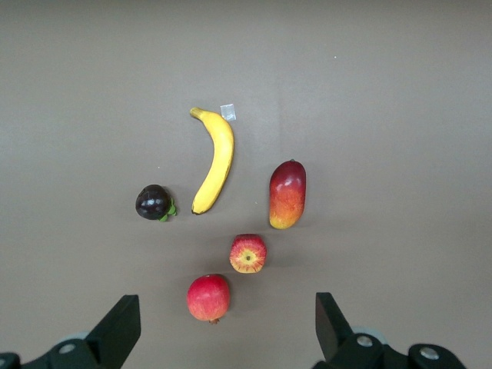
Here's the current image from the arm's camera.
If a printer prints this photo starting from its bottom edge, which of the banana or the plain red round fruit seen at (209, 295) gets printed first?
The plain red round fruit.
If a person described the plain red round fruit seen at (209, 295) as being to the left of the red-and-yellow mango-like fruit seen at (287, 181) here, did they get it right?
Yes.
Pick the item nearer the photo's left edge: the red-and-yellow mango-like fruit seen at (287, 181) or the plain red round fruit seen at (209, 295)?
The plain red round fruit.
